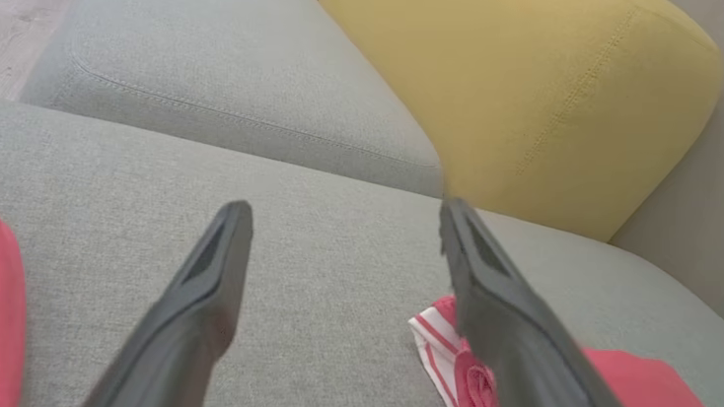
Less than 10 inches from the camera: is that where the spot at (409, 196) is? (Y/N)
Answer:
N
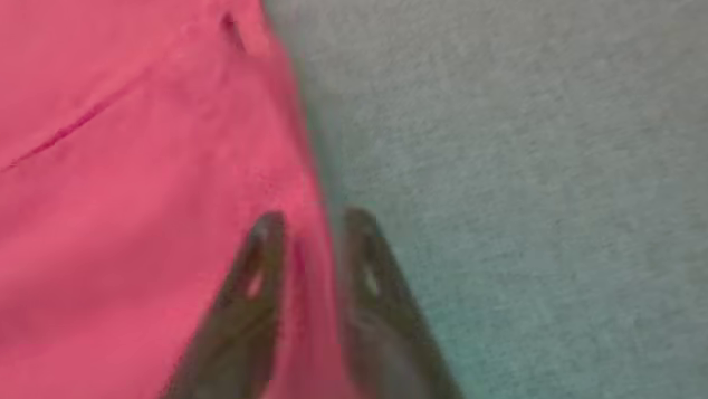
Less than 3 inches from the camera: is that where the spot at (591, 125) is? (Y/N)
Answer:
N
